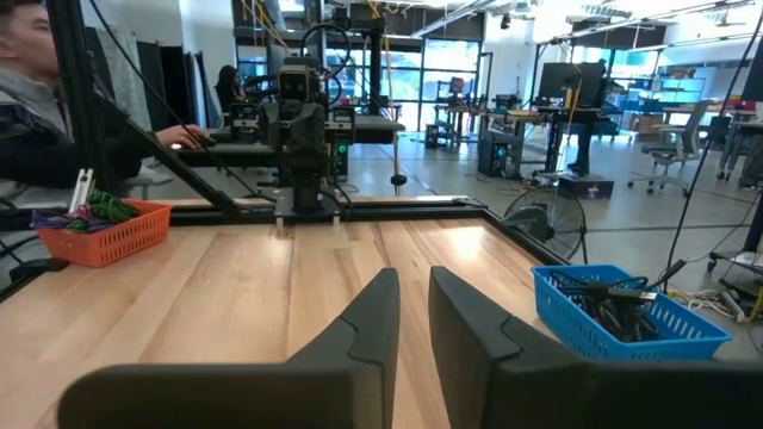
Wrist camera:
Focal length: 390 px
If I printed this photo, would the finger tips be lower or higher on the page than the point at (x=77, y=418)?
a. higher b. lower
a.
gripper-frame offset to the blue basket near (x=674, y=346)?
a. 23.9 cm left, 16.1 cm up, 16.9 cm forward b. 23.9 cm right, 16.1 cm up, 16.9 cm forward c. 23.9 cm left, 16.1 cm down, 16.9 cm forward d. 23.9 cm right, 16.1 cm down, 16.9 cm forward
d.
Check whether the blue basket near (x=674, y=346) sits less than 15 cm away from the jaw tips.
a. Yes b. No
b.
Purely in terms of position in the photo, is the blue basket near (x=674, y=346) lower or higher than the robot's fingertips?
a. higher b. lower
b.
